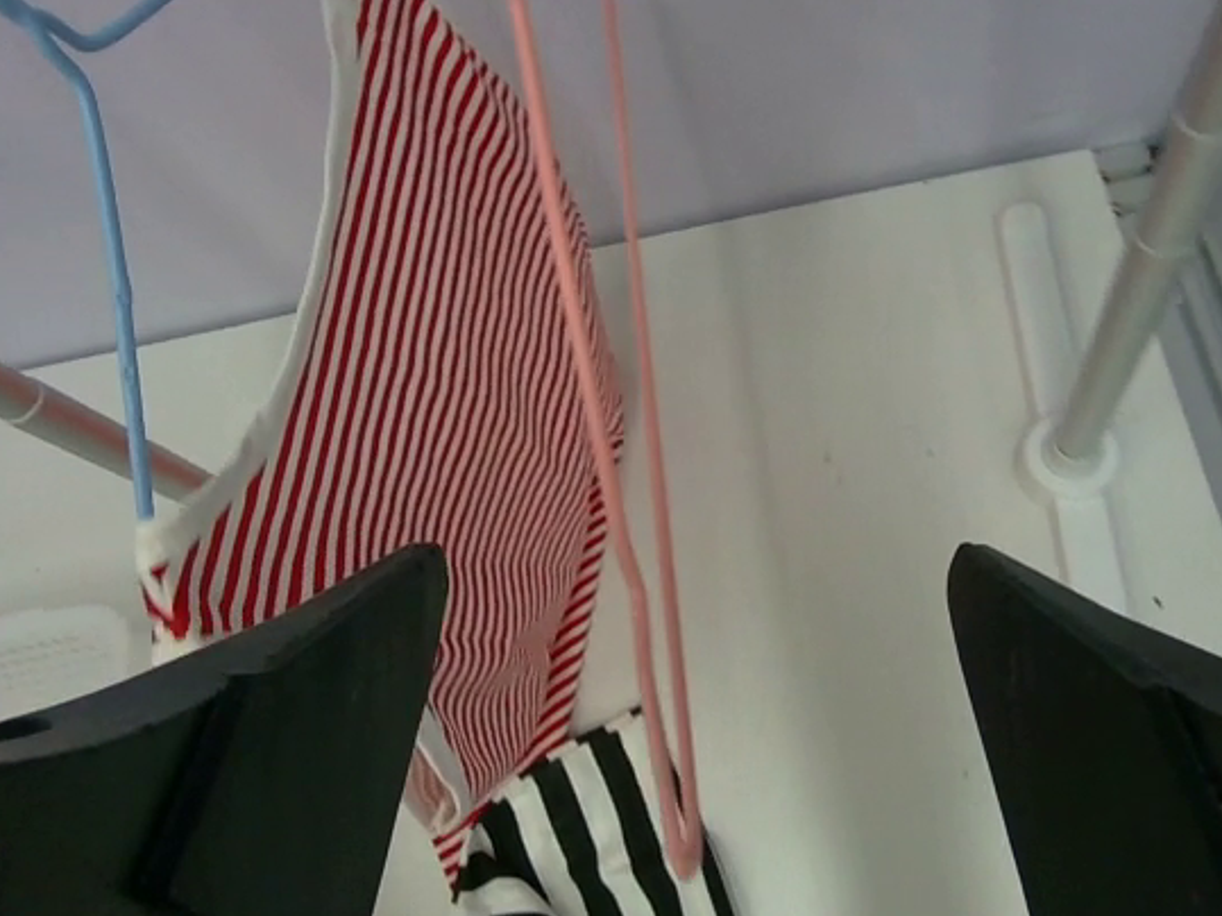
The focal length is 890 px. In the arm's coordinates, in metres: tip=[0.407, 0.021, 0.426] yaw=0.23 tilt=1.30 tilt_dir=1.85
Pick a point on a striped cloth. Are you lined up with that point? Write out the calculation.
Striped cloth: at (567, 892)
Going straight down, the gripper lands at: (838, 767)
Error right in the image ≈ -0.162 m
Error up in the image ≈ -0.067 m
Image right, in the arm's axes = (cos(yaw), sin(yaw)) = (cos(0.23), sin(0.23)) = (0.974, 0.228)
Image up, in the arm's axes = (-sin(yaw), cos(yaw)) = (-0.228, 0.974)
Move = error right × image right + error up × image up = -0.162 × (0.974, 0.228) + (-0.067) × (-0.228, 0.974) = (-0.143, -0.102) m
New position = tip + move = (0.407, 0.021) + (-0.143, -0.102) = (0.264, -0.081) m
Length of the move = √((-0.143)² + (-0.102)²) = 0.176 m
Lined up (within 0.02 m)? 0.176 ≥ 0.02, so no
